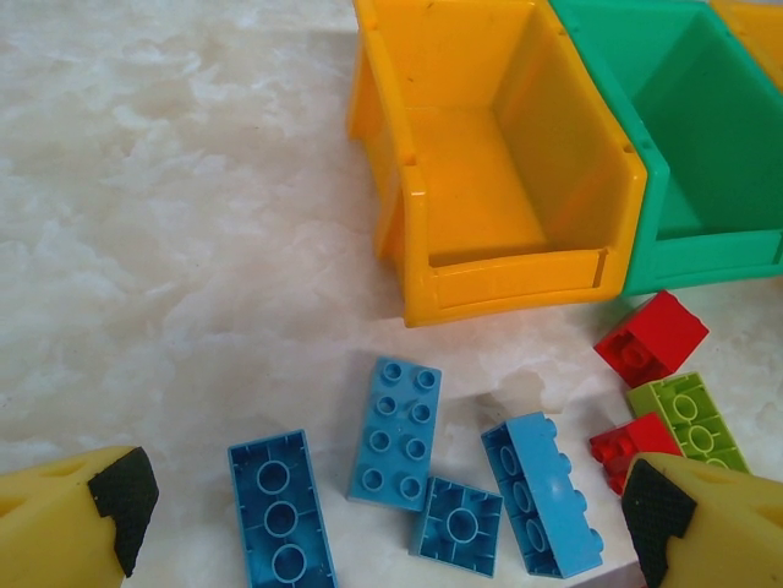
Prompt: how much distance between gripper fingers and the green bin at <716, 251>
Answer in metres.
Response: Measured from the fingertips, the green bin at <716, 251> is 0.258 m away.

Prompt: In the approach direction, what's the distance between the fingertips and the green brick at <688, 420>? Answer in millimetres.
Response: In the pointing direction, the distance still to close between the jaws and the green brick at <688, 420> is 119 mm.

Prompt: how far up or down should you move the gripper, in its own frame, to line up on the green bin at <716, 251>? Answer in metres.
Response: For the arm to point straight at the green bin at <716, 251>, its up/down shift in the gripper's frame is 0.021 m down.

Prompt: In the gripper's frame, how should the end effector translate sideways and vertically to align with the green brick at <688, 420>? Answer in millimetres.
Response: The sideways and vertical offset from the gripper's axis to the green brick at <688, 420> is 150 mm right and 87 mm down.

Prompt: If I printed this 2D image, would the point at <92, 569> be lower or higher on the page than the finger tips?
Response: In the 2D image, the point at <92, 569> appears lower than the finger tips.

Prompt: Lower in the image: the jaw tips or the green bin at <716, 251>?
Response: In the image, the jaw tips appear lower than the green bin at <716, 251>.

